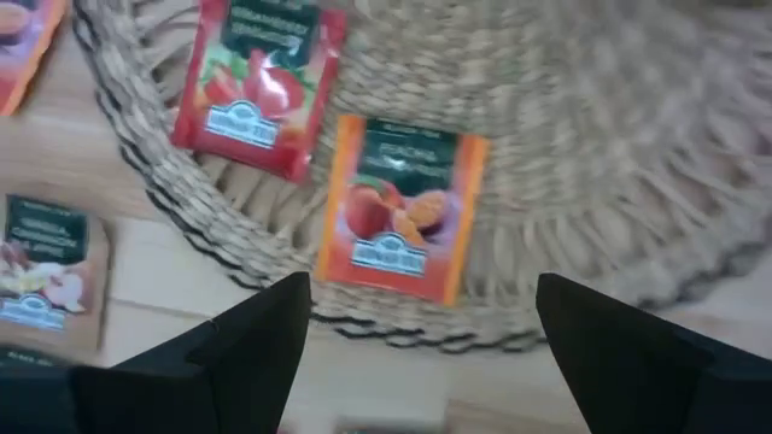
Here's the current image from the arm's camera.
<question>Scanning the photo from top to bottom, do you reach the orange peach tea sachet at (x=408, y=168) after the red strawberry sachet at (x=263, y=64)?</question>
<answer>Yes.</answer>
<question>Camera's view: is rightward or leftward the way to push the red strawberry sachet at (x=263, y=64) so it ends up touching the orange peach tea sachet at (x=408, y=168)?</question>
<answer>Rightward.</answer>
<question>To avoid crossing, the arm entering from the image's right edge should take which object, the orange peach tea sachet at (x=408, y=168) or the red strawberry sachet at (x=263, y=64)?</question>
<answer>The orange peach tea sachet.</answer>
